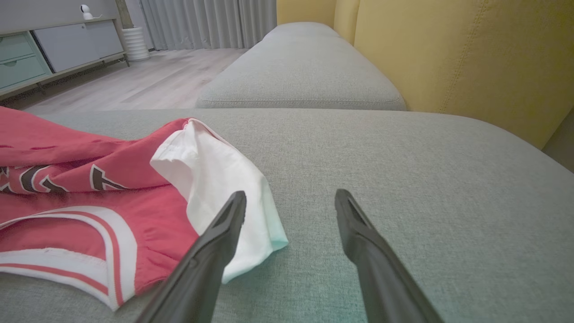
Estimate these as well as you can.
<question>The ribbed white pot at pixel (134, 44) or the low cabinet at pixel (58, 49): which one is farther away from the camera?</question>
<answer>The ribbed white pot.</answer>
<question>Find the distance between pixel (202, 223) and the camera.</question>
<answer>14.8 cm.</answer>
<question>i need the depth for pixel (283, 170)</question>
<answer>22.2 cm.</answer>
<question>Quick check: how far is the low cabinet at pixel (58, 49) from the ribbed white pot at pixel (134, 44)?</question>
<answer>108.5 cm.</answer>
